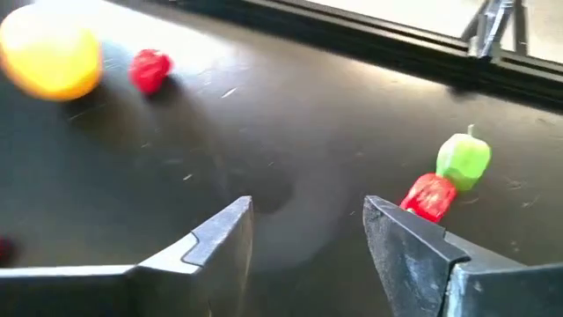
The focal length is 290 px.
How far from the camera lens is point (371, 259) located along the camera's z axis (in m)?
0.178

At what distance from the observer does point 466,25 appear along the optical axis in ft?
0.960

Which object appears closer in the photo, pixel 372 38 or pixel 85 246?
pixel 85 246

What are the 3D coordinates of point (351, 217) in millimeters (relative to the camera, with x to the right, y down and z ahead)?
(43, 40, 191)

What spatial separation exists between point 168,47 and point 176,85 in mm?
53

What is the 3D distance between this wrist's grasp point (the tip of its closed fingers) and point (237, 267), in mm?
39

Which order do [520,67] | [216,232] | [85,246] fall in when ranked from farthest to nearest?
[520,67] > [85,246] > [216,232]

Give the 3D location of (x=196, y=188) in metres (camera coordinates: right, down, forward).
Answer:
(-0.064, 0.021, 0.201)

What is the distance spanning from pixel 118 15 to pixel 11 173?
0.185m

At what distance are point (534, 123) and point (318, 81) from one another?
18.0cm

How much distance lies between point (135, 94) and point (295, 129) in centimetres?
14.1

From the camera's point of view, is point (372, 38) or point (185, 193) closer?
point (185, 193)

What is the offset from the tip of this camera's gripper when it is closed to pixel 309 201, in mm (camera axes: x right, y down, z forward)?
(4, 11, 88)

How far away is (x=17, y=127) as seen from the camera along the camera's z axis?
0.741 feet

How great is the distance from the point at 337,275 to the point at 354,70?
0.176 metres

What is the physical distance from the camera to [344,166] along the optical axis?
0.690 ft

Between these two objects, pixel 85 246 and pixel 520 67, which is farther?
pixel 520 67

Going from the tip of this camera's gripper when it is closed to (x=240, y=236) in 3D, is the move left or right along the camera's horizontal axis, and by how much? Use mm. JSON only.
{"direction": "left", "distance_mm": 24}

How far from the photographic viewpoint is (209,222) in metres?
0.080

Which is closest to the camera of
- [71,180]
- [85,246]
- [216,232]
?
[216,232]

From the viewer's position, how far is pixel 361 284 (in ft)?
0.562

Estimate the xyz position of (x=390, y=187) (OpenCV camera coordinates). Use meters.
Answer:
(0.073, 0.020, 0.202)

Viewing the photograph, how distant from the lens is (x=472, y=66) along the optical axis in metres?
0.247

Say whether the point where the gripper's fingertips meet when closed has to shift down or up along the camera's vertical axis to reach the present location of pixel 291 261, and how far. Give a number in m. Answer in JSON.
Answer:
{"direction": "down", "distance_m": 0.045}

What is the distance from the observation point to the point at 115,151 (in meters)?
0.215

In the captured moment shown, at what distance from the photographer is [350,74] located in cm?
25.6

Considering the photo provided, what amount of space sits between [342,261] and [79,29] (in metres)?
0.249
